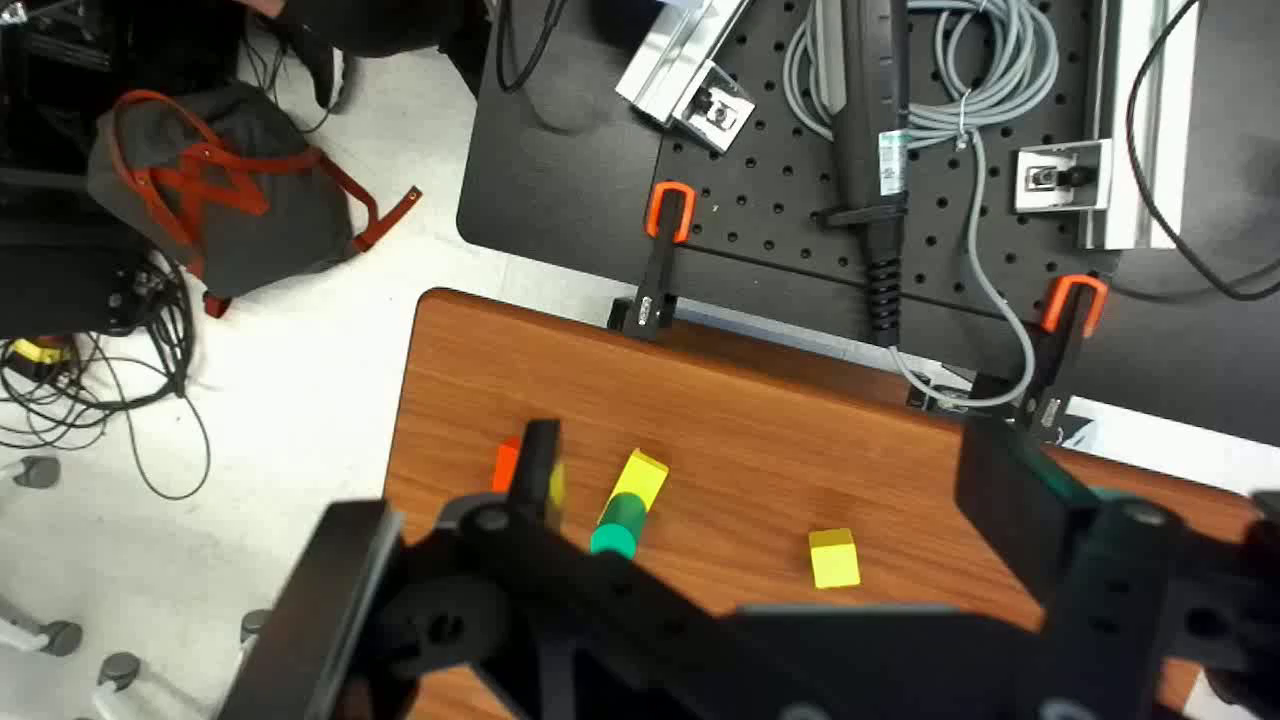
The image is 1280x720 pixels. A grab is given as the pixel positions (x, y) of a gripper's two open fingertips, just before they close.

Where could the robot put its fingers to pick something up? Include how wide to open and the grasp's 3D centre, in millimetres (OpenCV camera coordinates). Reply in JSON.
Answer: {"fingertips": [[796, 554], [868, 548]], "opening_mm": 51, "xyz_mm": [136, 135, 524]}

